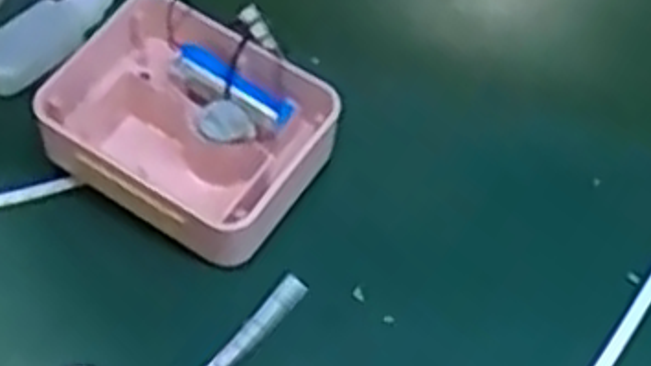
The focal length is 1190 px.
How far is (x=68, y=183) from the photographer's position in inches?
23.68

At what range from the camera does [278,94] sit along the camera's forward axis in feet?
1.930

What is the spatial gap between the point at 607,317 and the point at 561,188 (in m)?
0.074

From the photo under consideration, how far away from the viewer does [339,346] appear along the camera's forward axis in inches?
21.75

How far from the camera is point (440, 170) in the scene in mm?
601

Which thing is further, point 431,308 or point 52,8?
point 52,8

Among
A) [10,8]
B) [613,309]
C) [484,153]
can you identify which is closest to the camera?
[613,309]

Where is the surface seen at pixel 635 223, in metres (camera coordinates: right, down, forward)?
(0.148, 0.019, 0.579)

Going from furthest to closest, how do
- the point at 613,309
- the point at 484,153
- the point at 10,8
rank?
1. the point at 10,8
2. the point at 484,153
3. the point at 613,309

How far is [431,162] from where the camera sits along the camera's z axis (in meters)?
0.604

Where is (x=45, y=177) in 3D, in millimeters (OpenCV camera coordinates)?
(-145, -3, 605)

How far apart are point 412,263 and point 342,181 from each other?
5.9cm

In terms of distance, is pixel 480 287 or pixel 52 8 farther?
pixel 52 8

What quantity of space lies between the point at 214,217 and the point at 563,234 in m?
0.168

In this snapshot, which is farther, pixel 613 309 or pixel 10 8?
pixel 10 8

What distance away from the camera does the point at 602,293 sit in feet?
1.829

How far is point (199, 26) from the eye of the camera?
1.977 ft

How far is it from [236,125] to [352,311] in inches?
4.16

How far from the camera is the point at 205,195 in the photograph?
57.7cm

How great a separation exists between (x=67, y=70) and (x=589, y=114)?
0.278 m

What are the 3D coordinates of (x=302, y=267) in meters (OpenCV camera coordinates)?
(-0.011, 0.040, 0.567)

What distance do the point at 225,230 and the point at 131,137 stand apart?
96mm

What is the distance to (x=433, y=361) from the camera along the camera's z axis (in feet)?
1.790
